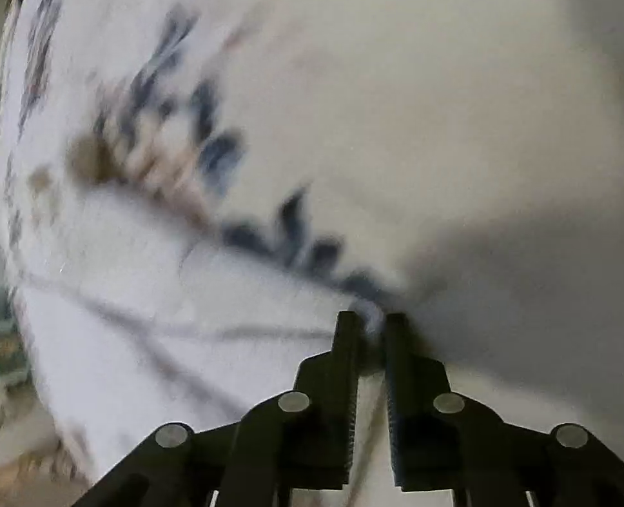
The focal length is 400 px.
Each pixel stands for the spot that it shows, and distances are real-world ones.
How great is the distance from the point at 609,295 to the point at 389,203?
0.067 m

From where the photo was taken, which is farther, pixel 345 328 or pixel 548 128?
pixel 345 328

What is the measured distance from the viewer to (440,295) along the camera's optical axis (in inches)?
4.28

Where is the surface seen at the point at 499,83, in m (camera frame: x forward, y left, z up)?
(0.086, -0.047, 0.043)

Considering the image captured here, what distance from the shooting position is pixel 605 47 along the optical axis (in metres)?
0.066

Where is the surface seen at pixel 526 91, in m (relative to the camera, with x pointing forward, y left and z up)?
(0.081, -0.052, 0.039)

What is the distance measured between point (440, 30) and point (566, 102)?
40mm

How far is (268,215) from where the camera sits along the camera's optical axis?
0.478 ft

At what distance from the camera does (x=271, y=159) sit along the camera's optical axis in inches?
5.49

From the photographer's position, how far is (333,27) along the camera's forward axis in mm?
112

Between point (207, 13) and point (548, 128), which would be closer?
point (548, 128)

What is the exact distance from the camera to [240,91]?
5.62 inches

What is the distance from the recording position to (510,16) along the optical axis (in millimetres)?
79

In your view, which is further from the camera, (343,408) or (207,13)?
(207,13)

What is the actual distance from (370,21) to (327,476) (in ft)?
0.390

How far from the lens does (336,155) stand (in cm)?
12.2

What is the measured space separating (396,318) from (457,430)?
2.07 inches

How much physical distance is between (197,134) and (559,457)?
170 millimetres

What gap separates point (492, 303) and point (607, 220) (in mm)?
38

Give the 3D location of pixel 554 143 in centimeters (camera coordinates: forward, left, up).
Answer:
(8.0, -5.8, 2.6)

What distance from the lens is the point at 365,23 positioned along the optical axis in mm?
105
